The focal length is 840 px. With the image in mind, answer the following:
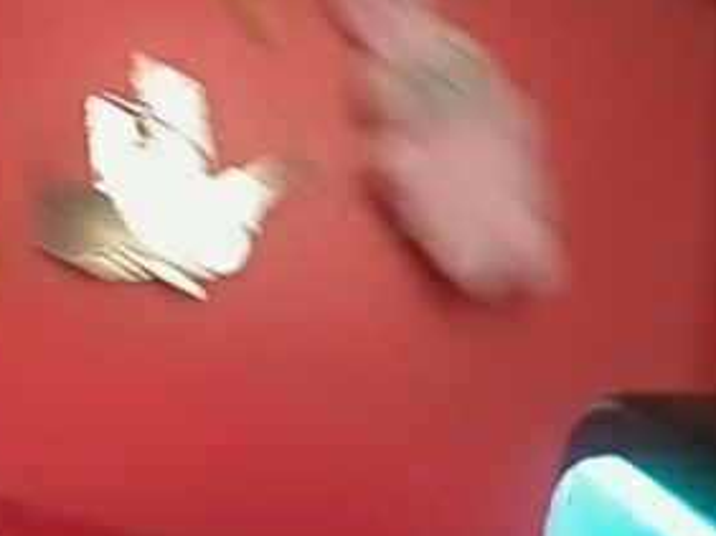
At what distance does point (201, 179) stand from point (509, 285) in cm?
10.4

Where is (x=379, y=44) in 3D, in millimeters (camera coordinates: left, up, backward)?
(-8, 71, -269)

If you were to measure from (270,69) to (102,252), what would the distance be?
82mm

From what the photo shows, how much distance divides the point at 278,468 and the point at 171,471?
33mm

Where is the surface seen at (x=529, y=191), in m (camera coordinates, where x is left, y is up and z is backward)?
(-0.054, 0.024, -0.274)

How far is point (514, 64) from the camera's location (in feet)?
0.940

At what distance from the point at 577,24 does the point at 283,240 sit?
0.124 m

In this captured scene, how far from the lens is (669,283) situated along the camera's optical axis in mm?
290

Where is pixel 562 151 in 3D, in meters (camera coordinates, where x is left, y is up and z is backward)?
(-0.067, 0.038, -0.287)

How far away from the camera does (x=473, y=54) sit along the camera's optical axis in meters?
0.279

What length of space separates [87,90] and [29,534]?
14.2 centimetres

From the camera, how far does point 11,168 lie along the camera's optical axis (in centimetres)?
26.0

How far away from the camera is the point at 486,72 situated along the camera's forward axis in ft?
0.910

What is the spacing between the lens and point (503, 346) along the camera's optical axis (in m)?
0.282

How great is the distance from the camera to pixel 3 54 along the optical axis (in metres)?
0.261

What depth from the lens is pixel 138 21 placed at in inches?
10.57

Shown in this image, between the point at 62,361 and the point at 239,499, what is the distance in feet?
0.231

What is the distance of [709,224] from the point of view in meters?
0.291
